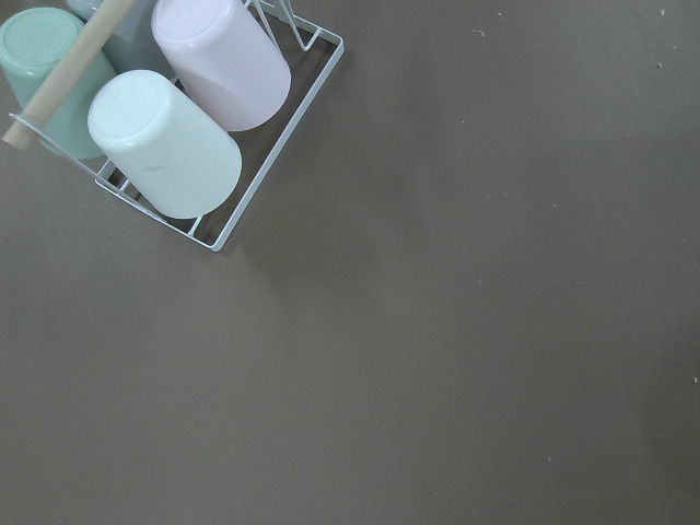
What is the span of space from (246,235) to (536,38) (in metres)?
0.32

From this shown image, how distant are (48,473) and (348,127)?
1.274 feet

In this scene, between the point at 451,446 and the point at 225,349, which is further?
the point at 225,349

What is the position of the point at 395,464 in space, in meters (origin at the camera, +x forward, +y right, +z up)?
(0.398, 0.035, -0.156)

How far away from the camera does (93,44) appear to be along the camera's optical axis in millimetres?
299

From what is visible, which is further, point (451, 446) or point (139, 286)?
point (139, 286)

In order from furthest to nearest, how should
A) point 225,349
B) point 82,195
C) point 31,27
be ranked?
point 82,195
point 225,349
point 31,27

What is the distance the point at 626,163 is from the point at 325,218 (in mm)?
262

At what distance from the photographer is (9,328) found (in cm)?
44.7

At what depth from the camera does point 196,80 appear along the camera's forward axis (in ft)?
1.08

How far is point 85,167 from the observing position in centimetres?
34.1

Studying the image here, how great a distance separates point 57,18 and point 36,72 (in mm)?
39

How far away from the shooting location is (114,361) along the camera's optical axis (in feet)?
1.42

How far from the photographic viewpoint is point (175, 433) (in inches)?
16.38

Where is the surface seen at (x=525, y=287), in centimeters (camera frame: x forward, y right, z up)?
(41.9, 14.4, -1.8)

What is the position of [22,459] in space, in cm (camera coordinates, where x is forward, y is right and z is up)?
(42.2, -27.4, -16.2)

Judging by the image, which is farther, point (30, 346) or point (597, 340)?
point (30, 346)

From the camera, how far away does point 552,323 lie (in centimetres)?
41.1

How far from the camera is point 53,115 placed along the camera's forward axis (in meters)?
0.33

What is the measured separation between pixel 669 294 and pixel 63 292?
1.681ft

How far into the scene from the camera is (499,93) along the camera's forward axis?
1.499 feet

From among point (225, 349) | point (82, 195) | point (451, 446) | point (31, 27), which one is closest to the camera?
point (31, 27)

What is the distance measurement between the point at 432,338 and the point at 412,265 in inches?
2.49
